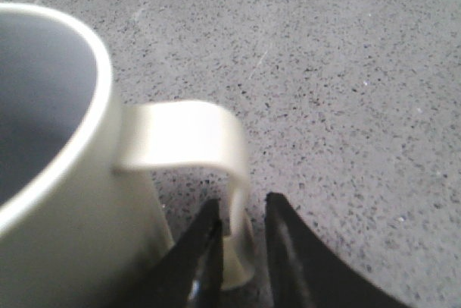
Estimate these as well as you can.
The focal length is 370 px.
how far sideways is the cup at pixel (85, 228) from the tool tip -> left: 2.5 centimeters
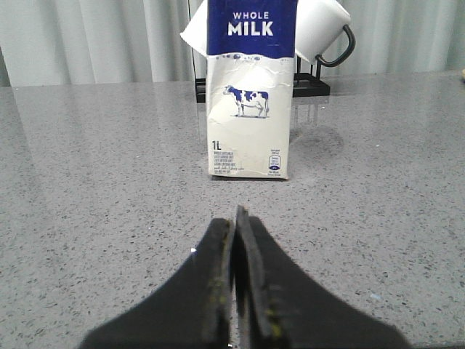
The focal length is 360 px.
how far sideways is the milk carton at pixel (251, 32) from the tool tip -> right: 1.7 centimeters
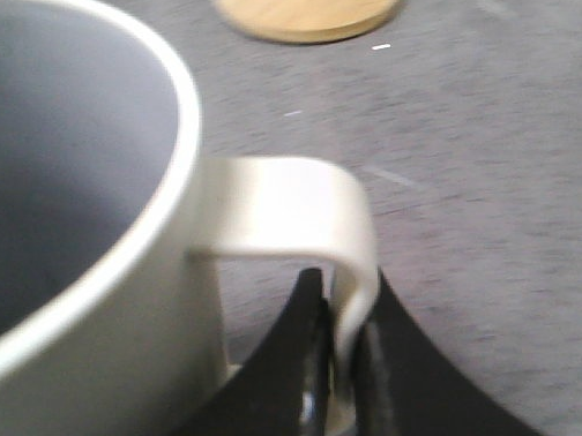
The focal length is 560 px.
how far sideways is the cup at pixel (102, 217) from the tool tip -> left: 5.3 centimeters
